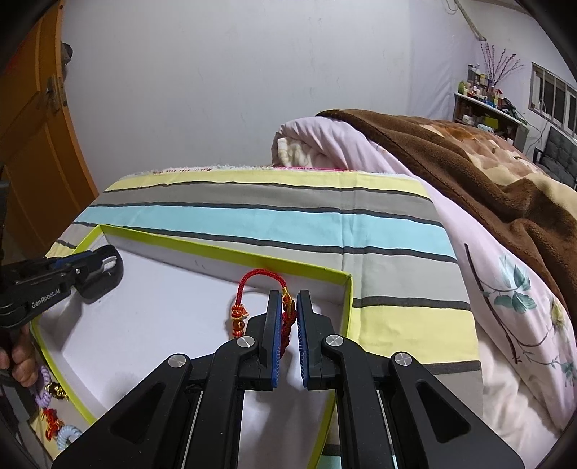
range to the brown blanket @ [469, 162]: 0.337m
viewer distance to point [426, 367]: 0.102m
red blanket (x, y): can't see any red blanket
